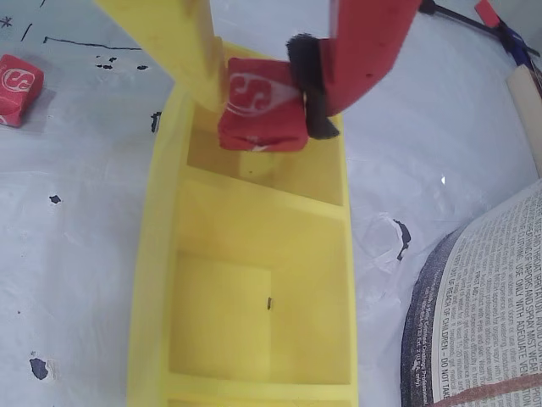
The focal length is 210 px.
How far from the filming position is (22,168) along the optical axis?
142 mm

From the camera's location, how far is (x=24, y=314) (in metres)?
0.124

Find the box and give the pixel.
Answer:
(157,255)

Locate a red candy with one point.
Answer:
(261, 106)
